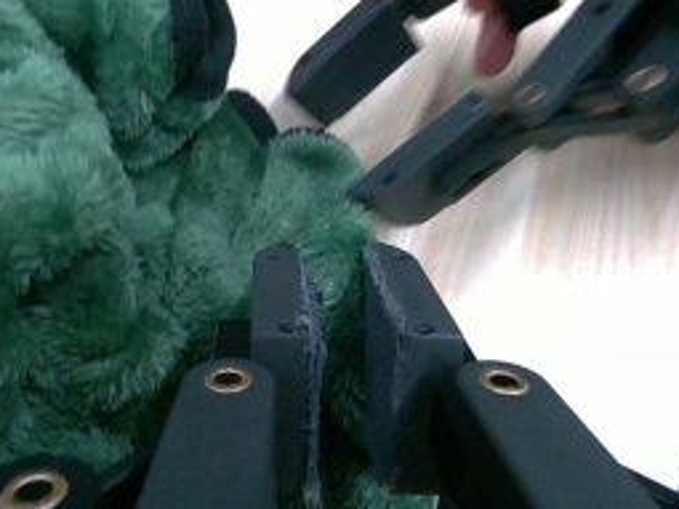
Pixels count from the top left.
Question: Estimate the camera's range to the spot at (83, 398). (in cm) Number only.
Answer: 8.3

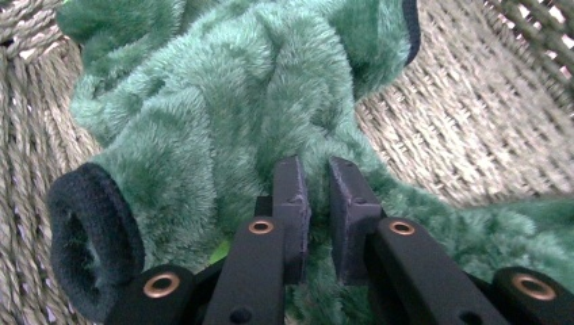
Question: Estimate the camera's range to the basket wall located at (466, 114). (in cm) Number only.
Answer: 15.3

